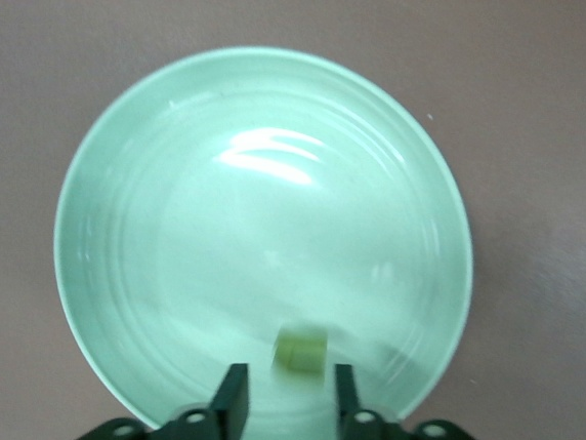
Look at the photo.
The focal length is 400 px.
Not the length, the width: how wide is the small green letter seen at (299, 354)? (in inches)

about 1.0 inches

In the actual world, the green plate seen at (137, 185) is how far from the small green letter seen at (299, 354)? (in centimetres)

about 12.0 centimetres

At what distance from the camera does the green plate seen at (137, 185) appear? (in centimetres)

about 20.2 centimetres

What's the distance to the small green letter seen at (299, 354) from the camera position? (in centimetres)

about 20.4 centimetres

